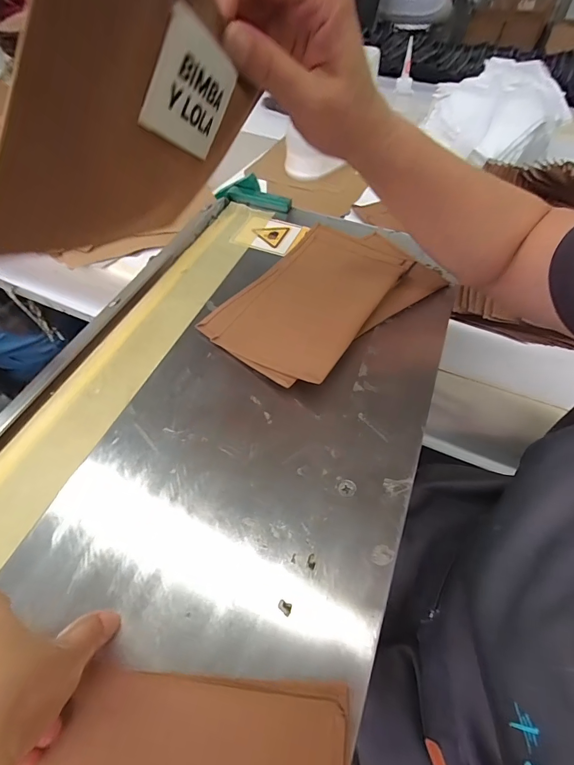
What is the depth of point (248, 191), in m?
0.462
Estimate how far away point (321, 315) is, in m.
0.360
